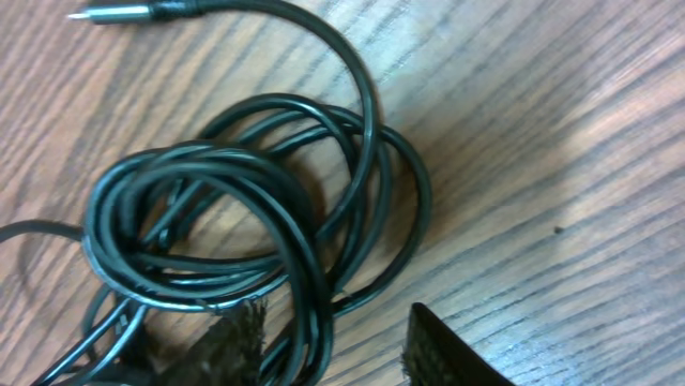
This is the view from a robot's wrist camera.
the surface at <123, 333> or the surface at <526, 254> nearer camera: surface at <526, 254>
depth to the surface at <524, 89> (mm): 103
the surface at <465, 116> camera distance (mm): 108
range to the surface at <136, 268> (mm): 117
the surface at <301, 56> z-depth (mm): 115
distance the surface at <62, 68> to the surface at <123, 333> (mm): 106
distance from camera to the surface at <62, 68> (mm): 135
